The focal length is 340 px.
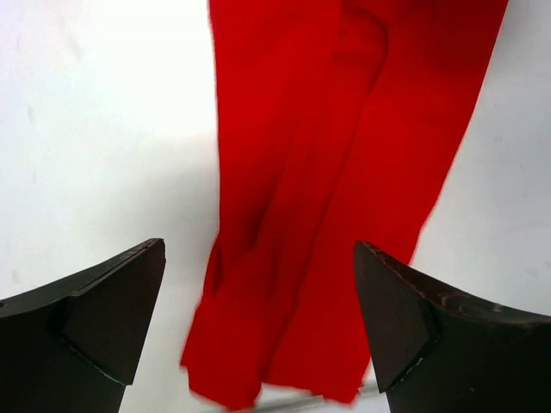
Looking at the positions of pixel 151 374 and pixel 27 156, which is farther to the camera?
pixel 151 374

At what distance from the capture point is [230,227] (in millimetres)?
301

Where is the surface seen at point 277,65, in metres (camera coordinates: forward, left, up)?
(0.263, -0.007, 0.112)

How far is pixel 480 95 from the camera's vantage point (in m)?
0.28

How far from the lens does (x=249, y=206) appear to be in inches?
11.73

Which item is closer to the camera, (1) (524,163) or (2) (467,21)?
(2) (467,21)

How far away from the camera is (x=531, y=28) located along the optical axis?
272mm

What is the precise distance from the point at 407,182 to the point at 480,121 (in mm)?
81

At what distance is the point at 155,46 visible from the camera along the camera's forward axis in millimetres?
262

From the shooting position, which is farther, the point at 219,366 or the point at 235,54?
the point at 219,366

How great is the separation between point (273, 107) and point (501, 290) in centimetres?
29.9

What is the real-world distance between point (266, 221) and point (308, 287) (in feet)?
0.26

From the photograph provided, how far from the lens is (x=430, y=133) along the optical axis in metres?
0.29

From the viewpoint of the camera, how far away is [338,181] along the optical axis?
295mm

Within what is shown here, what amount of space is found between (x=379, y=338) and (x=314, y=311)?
229 mm

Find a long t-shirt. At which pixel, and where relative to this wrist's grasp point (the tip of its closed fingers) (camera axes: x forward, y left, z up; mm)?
(344, 172), offset (144, -71, 49)

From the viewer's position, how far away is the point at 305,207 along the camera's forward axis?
303 millimetres

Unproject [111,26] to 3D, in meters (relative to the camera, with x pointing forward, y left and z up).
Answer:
(0.256, 0.121, 0.141)
